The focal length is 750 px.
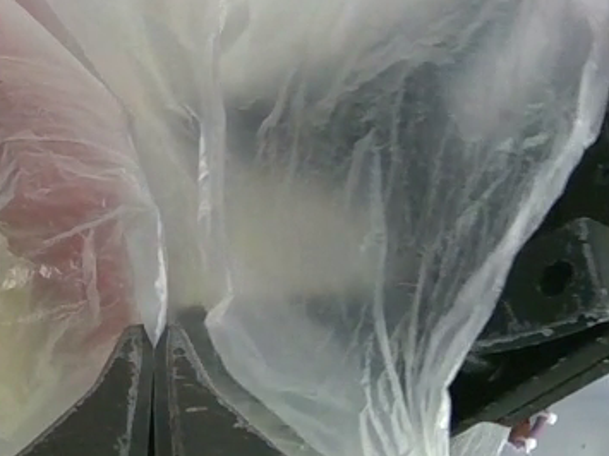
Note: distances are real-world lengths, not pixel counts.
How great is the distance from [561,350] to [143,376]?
0.094 m

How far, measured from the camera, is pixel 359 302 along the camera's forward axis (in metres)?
0.182

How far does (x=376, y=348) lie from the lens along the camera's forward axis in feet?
0.587

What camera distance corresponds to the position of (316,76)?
0.195 metres

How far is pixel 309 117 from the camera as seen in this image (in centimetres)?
19.4

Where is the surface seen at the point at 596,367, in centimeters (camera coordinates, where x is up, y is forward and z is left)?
(-2.9, 16.7, -5.9)

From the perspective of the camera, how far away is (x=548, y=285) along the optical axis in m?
0.163

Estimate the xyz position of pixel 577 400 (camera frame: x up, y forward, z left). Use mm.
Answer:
(-149, 685, -229)

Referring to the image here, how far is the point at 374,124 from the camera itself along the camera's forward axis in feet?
0.630

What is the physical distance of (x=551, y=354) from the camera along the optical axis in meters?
0.168

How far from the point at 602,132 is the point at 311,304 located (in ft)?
0.256

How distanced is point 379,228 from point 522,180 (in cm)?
3.4

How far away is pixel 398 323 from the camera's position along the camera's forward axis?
179mm

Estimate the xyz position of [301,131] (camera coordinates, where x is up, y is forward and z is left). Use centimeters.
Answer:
(2.5, 19.4, 0.2)

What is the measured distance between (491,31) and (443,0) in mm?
15

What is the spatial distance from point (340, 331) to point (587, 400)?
0.591m

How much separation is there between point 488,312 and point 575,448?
54.4cm

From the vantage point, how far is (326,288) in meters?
0.184
